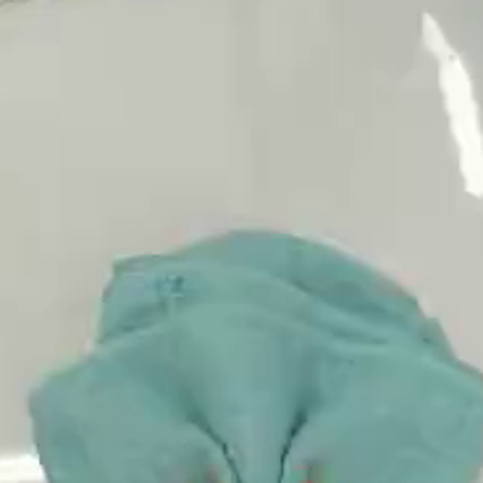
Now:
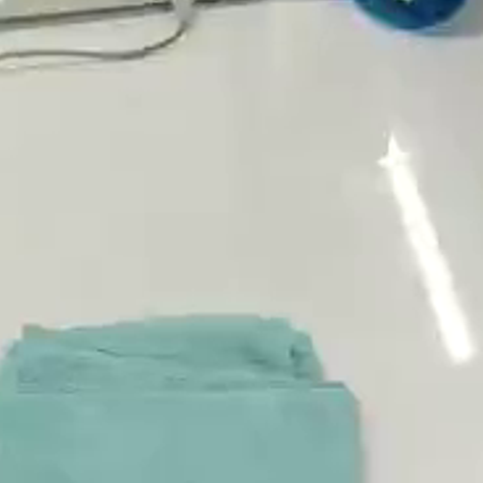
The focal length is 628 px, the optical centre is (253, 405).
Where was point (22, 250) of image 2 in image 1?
[7, 277]
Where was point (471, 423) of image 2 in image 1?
out of view
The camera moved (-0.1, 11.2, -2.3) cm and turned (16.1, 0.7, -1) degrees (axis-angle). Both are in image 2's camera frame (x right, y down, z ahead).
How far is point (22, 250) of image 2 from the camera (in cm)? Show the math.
In image 1: (7, 277)
Lens distortion: small
Corrected for the turn = (7, 277) rotated by (-16.1, -0.7, 1) degrees = (3, 451)
Shift in y = 451 - 250 = 201 px
Pixels from centre = 451 - 405 = 46 px
Depth = (focal length × move down - pixels from centre × move ahead) / shift = (628 × 11.2 - 46 × (-2.3)) / 201 = (7033.6 - (-105.8)) / 201 = 7139.4 / 201 = 35.5 cm
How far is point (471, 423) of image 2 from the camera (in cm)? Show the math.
In image 1: out of view, so can't triangulate
Depth ≈ 29.6 cm
